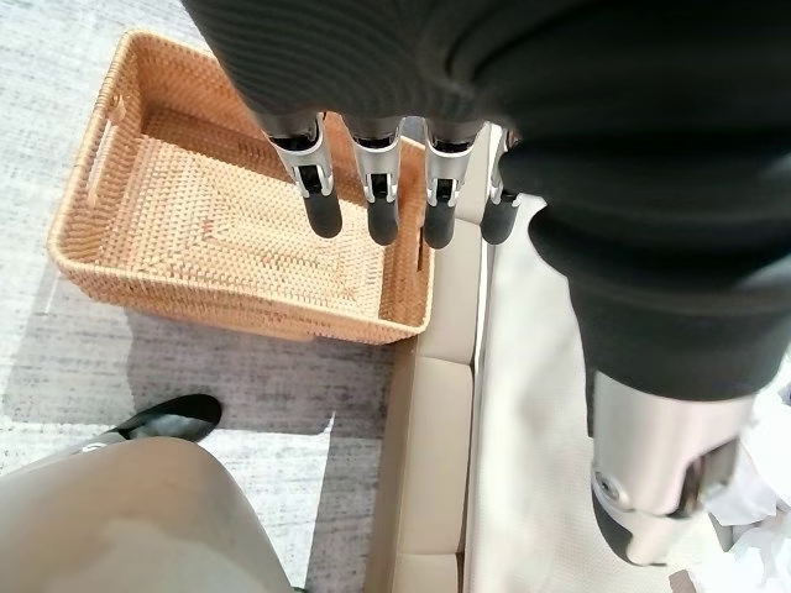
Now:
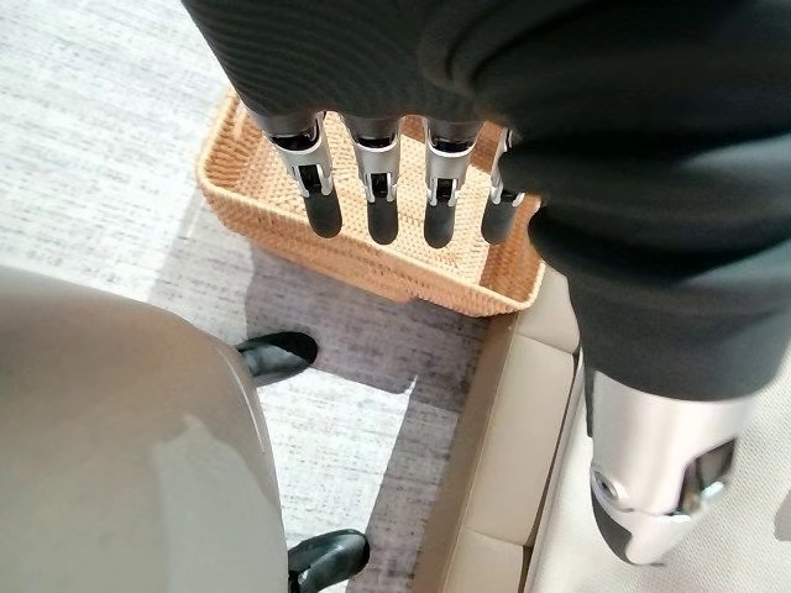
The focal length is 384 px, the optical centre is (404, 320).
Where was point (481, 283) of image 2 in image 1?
[380, 312]
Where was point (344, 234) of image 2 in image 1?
[232, 289]
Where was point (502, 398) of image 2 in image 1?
[415, 420]
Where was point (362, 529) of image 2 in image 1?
[301, 584]
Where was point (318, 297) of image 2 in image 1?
[213, 352]
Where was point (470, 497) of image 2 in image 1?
[400, 523]
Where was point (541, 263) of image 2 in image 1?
[429, 289]
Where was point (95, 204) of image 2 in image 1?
out of view
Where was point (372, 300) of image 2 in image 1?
[275, 345]
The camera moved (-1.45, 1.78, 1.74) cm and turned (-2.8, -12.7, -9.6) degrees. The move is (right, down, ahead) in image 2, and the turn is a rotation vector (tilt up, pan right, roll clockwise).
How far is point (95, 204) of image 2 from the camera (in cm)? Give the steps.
Same point in image 1: out of view, so can't triangulate
Depth by eye ≈ 53.5 cm
